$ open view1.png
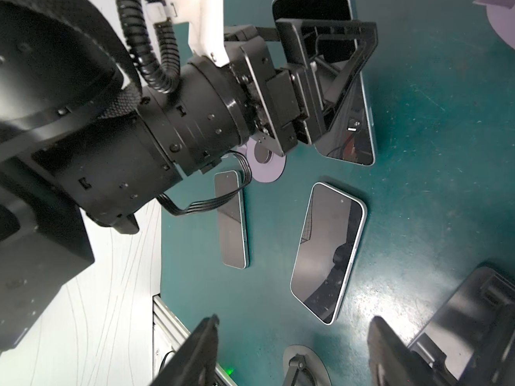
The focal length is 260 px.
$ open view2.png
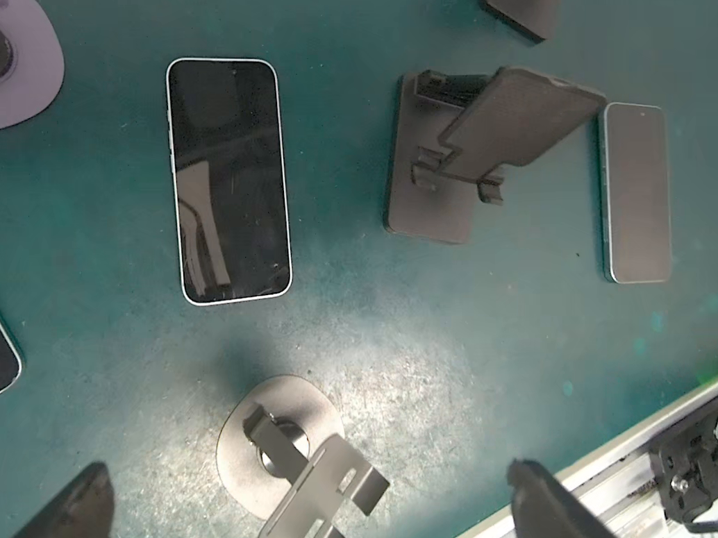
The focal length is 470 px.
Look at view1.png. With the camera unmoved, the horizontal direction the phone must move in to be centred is left.
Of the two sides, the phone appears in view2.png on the left.
